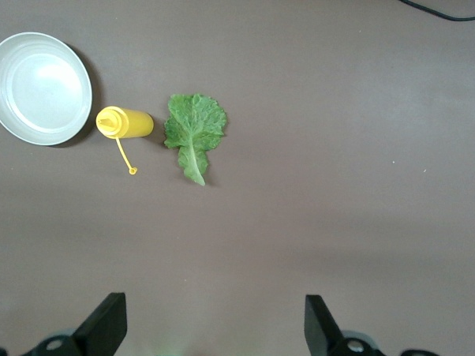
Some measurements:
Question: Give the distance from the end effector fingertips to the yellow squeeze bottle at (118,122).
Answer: 14.4 in

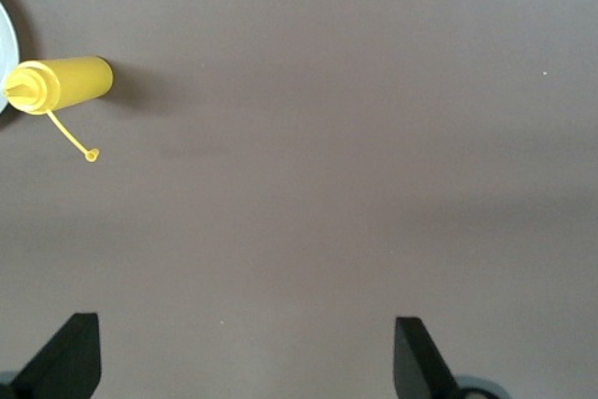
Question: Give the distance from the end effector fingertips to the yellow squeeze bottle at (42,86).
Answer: 13.7 in

